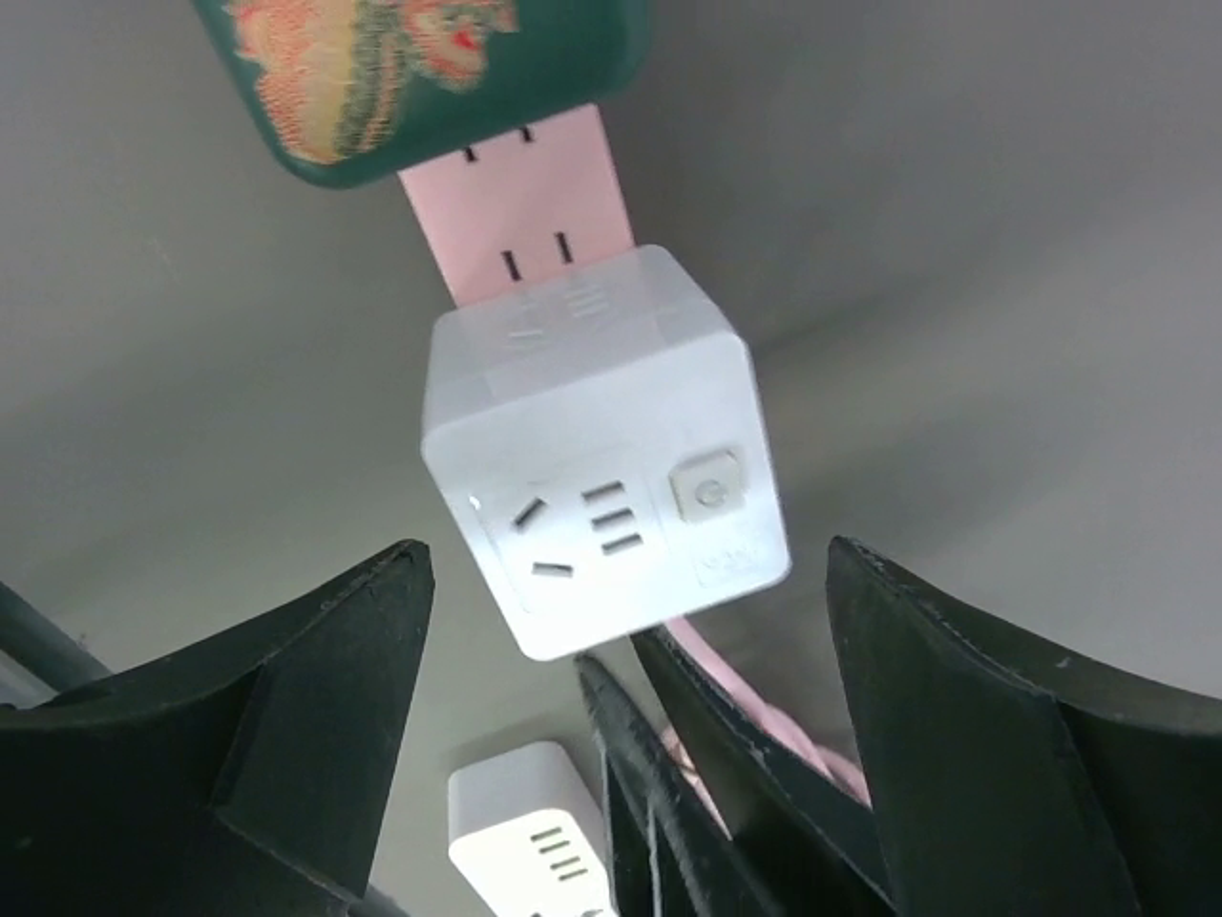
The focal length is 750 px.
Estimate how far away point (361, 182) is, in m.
0.108
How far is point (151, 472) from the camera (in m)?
0.214
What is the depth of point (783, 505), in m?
0.259
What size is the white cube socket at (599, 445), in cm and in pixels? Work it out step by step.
True size ~ 7.9 cm
Edge pixels: (545, 284), (660, 622)
Size in the image = sqrt((660 - 545)**2 + (622 - 284)**2) = 357 px
